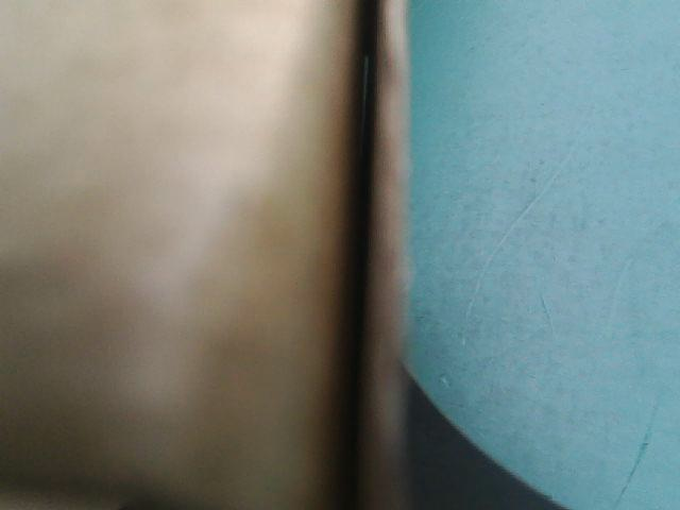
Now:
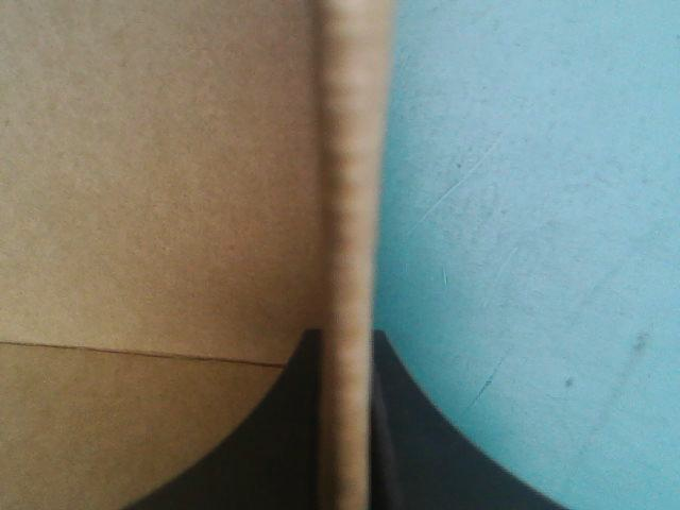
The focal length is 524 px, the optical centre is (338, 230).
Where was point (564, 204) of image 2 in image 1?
[674, 203]
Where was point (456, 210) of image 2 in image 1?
[541, 228]
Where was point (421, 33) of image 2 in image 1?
[463, 68]
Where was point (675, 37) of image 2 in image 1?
out of view
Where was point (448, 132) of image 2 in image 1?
[512, 149]
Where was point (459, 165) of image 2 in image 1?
[533, 180]
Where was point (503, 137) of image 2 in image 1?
[577, 145]
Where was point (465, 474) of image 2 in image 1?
on the gripper
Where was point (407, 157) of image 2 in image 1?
[470, 181]
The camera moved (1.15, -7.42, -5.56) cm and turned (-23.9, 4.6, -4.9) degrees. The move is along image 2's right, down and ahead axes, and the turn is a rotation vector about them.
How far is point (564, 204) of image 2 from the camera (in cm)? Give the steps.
Same point in image 1: (674, 203)
Lens distortion: small
With the camera's turn undone = (674, 203) rotated by (23.9, -4.6, 4.9) degrees = (658, 3)
Shift in y = 3 - 204 = -201 px
Pixels from centre = 3 - 230 = -227 px
Depth = (focal length · move down - pixels from centre · move ahead) / shift = (524 · (-7.42) - (-227) · (-5.56)) / (-201) = (-3888.08 - 1262.12) / (-201) = -5150.2 / (-201) = 25.6 cm
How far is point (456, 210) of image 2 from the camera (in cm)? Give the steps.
Same point in image 1: (541, 228)
Lens distortion: small
With the camera's turn undone = (541, 228) rotated by (23.9, -4.6, 4.9) degrees = (518, 17)
Shift in y = 17 - 210 = -193 px
Pixels from centre = 17 - 230 = -213 px
Depth = (focal length · move down - pixels from centre · move ahead) / shift = (524 · (-7.42) - (-213) · (-5.56)) / (-193) = (-3888.08 - 1184.28) / (-193) = -5072.36 / (-193) = 26.3 cm
